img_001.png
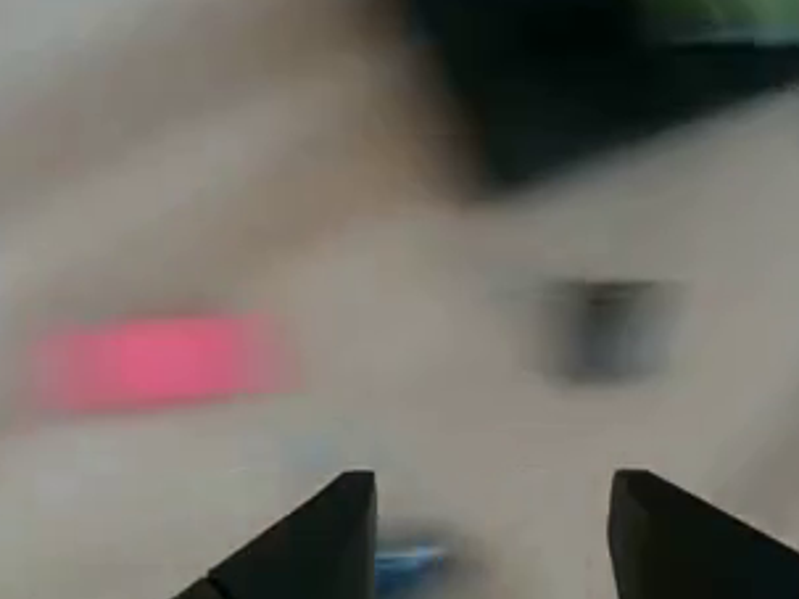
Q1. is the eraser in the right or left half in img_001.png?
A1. left

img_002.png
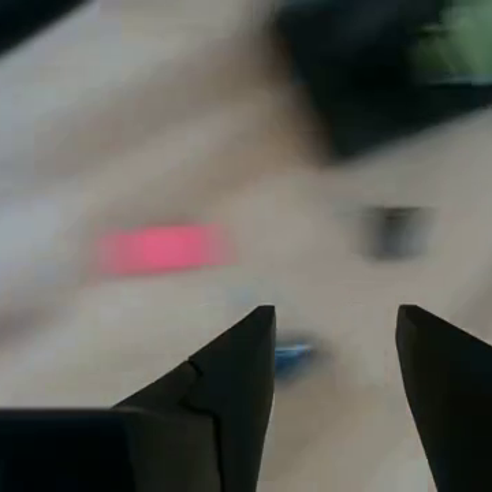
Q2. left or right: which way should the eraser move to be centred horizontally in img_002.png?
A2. right

